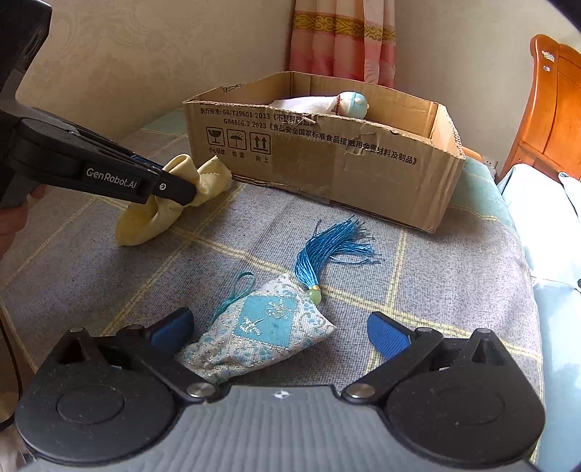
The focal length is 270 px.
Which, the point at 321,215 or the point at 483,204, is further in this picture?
the point at 483,204

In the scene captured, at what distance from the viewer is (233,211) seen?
0.742ft

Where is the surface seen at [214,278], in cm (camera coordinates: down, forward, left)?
(2.0, 17.6, 4.5)

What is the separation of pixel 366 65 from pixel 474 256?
0.741 meters

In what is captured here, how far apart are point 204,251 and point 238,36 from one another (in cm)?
59.0

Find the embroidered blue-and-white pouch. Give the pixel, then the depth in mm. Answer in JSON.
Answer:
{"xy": [264, 330], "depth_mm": 128}

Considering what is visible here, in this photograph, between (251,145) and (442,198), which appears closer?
(442,198)

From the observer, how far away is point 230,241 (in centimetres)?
20.1

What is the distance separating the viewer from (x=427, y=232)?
0.215m

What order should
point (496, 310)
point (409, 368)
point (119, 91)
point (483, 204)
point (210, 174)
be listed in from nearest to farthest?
point (409, 368) → point (496, 310) → point (210, 174) → point (483, 204) → point (119, 91)

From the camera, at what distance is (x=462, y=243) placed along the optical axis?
0.669 ft

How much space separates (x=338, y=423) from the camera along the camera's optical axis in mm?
51

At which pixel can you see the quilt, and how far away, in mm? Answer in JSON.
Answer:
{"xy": [254, 232], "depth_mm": 207}

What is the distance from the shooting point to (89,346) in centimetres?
7.1

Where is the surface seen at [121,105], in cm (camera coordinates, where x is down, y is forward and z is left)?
(-23.1, 33.4, 25.8)

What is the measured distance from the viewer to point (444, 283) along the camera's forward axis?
0.177 metres

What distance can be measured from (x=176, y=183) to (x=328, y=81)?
1.074 ft

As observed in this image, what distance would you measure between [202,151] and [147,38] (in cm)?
29.4

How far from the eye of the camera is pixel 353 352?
0.142m
